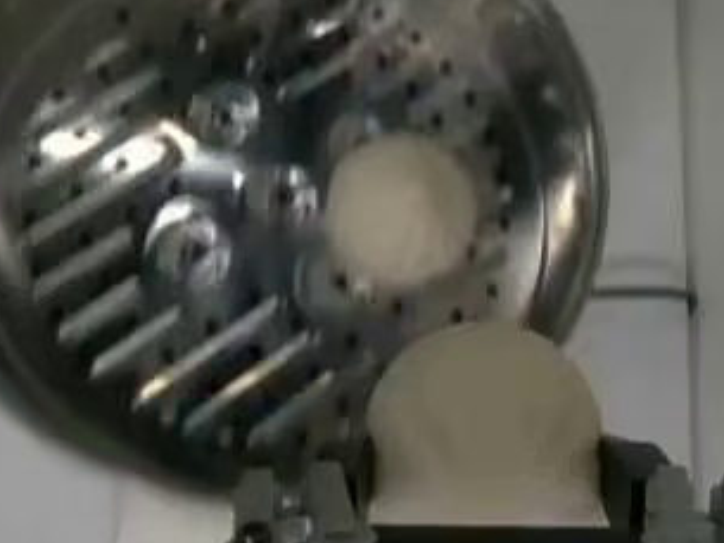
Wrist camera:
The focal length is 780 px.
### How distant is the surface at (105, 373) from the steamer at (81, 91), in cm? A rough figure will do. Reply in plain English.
A straight line from the steamer at (81, 91) to the surface at (105, 373) would be 13 cm long.

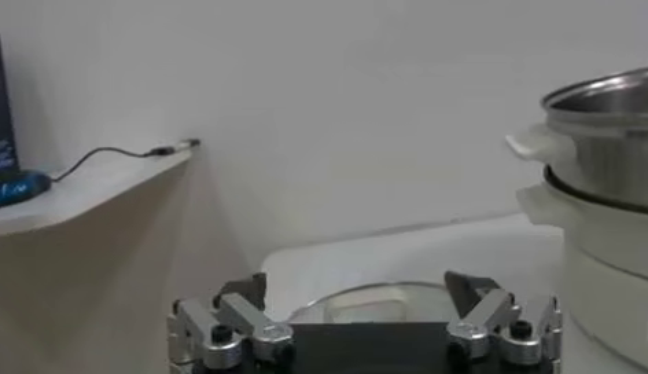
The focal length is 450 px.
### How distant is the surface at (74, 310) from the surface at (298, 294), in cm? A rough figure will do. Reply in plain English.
A straight line from the surface at (298, 294) to the surface at (74, 310) would be 54 cm long.

